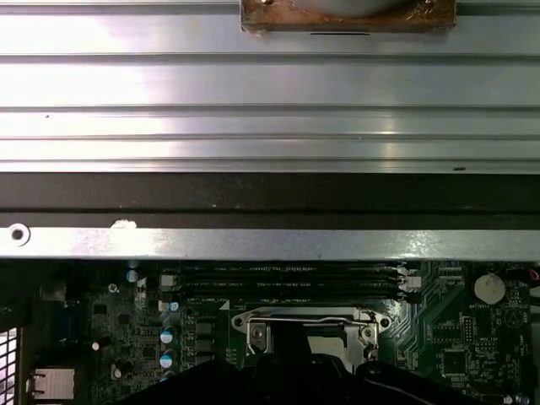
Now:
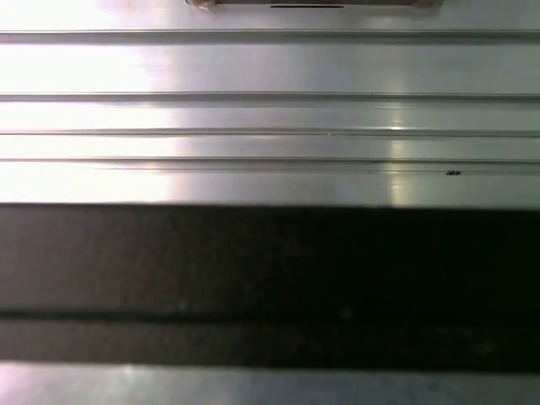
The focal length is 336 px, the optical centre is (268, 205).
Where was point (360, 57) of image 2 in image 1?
[381, 76]
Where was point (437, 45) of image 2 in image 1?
[443, 66]
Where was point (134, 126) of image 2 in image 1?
[195, 134]
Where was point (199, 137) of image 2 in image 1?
[249, 142]
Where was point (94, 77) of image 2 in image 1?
[160, 93]
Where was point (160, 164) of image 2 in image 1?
[217, 165]
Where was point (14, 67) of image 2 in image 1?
[93, 86]
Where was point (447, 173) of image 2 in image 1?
[454, 169]
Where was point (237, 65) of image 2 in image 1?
[280, 82]
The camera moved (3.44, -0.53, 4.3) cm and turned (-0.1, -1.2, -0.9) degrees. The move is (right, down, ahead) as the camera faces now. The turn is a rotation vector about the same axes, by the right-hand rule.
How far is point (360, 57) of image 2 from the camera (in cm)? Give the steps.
Match in image 1: (381, 76)
Lens distortion: small
With the camera's turn undone = (381, 76) rotated by (0.1, 1.2, 0.9) degrees = (391, 76)
Parallax in x = 391 - 360 = 31 px
Pixels from centre = 391 - 268 = 123 px
Depth = (focal length * move right - pixels from centre * move ahead) / parallax = (336 * 3.44 - 123 * 4.3) / 31 = (1155.84 - 528.9) / 31 = 626.94 / 31 = 20.2 cm
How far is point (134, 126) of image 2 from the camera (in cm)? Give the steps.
Match in image 1: (195, 134)
Lens distortion: small
With the camera's turn undone = (195, 134) rotated by (0.1, 1.2, 0.9) degrees = (203, 133)
Parallax in x = 203 - 134 = 69 px
Pixels from centre = 203 - 268 = -65 px
Depth = (focal length * move right - pixels from centre * move ahead) / parallax = (336 * 3.44 - (-65) * 4.3) / 69 = (1155.84 - (-279.5)) / 69 = 1435.34 / 69 = 20.8 cm
